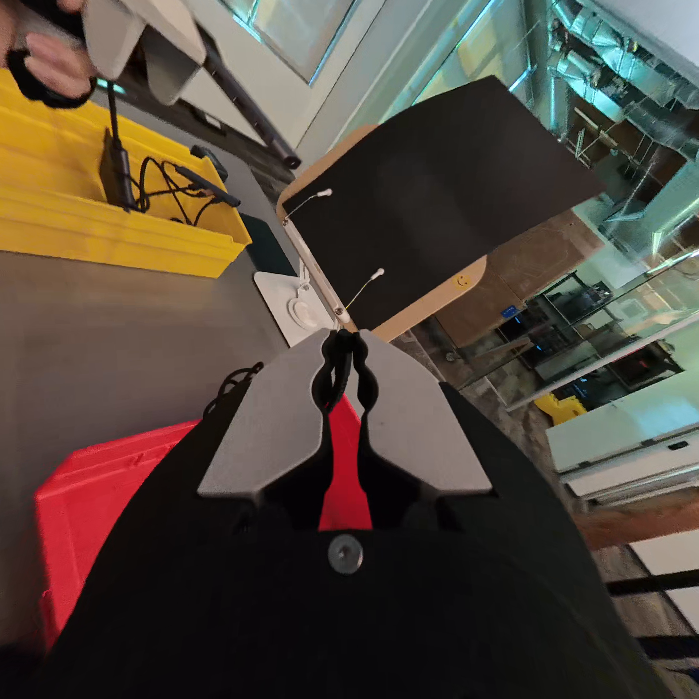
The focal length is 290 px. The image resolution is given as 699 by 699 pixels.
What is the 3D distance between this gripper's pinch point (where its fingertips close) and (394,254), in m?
0.347

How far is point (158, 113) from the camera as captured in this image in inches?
84.96

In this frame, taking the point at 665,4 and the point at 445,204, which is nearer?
the point at 445,204

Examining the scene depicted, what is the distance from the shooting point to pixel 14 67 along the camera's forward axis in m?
0.195

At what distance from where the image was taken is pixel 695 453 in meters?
2.780

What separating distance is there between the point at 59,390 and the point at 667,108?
485.2cm

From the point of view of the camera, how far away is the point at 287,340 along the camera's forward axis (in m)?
0.548

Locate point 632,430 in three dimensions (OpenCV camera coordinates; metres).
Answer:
(3.171, 0.912, 3.286)

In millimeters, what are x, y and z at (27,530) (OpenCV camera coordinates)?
(-249, 140, 227)

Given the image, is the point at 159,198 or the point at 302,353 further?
the point at 159,198

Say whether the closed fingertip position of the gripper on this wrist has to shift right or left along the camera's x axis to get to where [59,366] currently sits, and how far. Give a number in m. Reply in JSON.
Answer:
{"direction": "left", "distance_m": 0.293}

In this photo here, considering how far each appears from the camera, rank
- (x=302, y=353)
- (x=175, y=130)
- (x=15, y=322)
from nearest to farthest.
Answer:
(x=302, y=353) < (x=15, y=322) < (x=175, y=130)

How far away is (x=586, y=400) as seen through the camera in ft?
15.740

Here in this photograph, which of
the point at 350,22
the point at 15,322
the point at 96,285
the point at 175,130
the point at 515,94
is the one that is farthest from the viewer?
the point at 515,94

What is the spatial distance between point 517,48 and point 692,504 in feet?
17.268

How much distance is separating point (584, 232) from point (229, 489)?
3.234 m

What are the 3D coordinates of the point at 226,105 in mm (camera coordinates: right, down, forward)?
(-1113, -2212, 2657)

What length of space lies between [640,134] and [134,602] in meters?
6.347

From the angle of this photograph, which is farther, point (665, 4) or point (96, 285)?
point (665, 4)

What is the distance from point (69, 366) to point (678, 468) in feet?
15.971

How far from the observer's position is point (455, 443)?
7.5 centimetres

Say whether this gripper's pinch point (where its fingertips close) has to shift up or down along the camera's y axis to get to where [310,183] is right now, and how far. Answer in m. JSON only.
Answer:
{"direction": "up", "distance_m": 0.285}

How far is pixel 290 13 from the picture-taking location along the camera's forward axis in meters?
2.392

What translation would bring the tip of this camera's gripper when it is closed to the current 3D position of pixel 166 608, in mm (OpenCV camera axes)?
(-26, 46, -101)

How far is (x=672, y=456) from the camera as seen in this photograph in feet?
9.432

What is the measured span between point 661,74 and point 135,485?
4132 millimetres

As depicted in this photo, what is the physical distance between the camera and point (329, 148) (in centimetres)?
309.6
